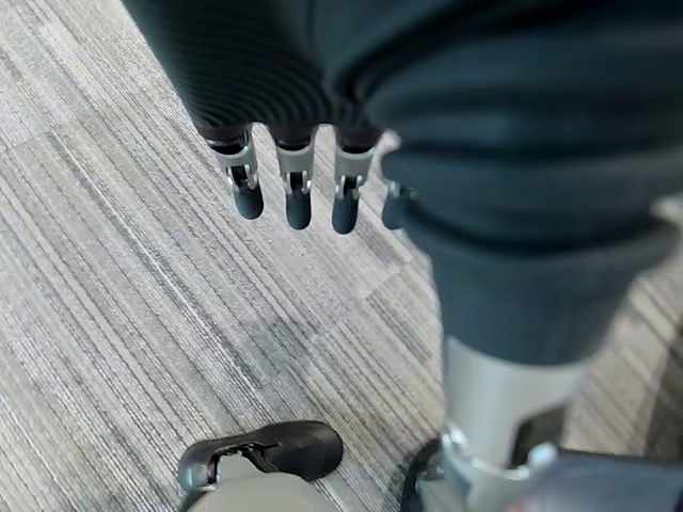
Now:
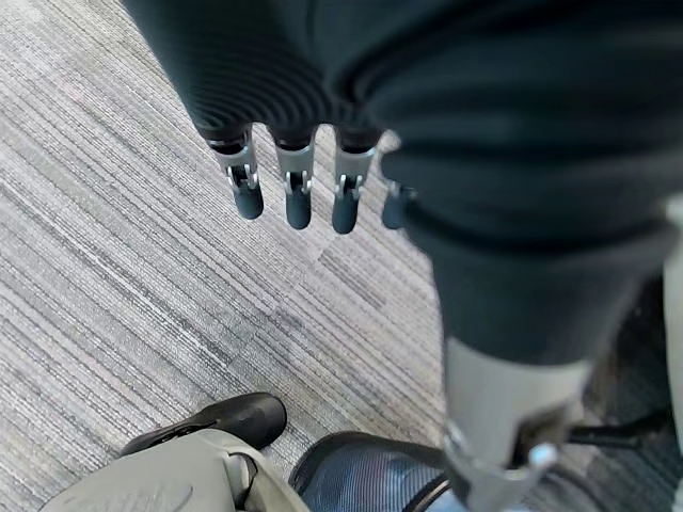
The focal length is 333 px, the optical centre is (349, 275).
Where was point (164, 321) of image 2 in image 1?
[206, 335]
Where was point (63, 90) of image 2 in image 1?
[160, 106]
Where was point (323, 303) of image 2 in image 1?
[362, 344]
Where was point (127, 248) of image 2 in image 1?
[187, 258]
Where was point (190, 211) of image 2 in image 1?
[250, 232]
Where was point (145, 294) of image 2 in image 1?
[194, 305]
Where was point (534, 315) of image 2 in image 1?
on the gripper
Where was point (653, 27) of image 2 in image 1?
on the gripper
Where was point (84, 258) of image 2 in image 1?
[148, 262]
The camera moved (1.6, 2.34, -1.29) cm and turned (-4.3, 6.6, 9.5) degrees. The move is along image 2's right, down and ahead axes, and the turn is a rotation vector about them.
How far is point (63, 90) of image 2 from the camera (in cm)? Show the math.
Same point in image 1: (160, 106)
Lens distortion: small
Without the rotation = (160, 106) rotated by (4.3, -6.6, -9.5) degrees = (64, 99)
Shift in y = 99 − 90 = 9 px, too small to triangulate
Depth by eye ≈ 52.2 cm
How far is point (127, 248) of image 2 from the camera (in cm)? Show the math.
Same point in image 1: (187, 258)
Lens distortion: small
Without the rotation = (187, 258) rotated by (4.3, -6.6, -9.5) degrees = (133, 263)
Shift in y = 263 − 248 = 15 px
Pixels from centre = 263 − 275 = -12 px
Depth = (focal length × move down − pixels from centre × move ahead) / shift = (333 × 2.34 − (-12) × (-1.29)) / 15 = (779.22 − 15.48) / 15 = 763.74 / 15 = 50.9 cm
